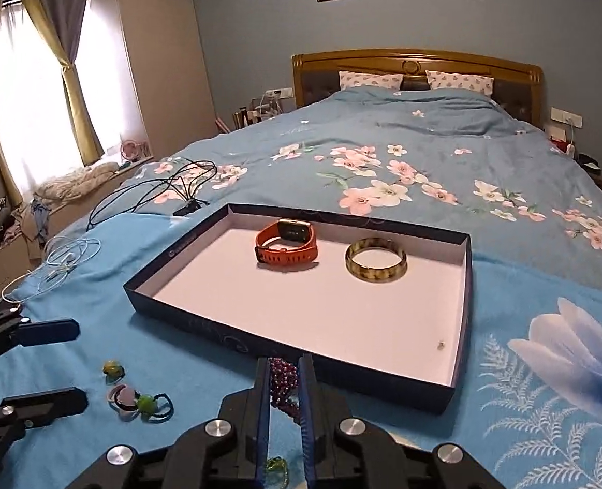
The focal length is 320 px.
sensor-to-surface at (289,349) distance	0.197 m.
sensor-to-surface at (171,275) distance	0.332 m.
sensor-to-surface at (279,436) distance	0.170 m.
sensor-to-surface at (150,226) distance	0.467 m.
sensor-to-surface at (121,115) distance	2.271 m.
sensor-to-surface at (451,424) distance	0.161 m.
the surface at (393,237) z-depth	0.328 m.
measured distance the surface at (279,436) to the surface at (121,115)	2.878 m.
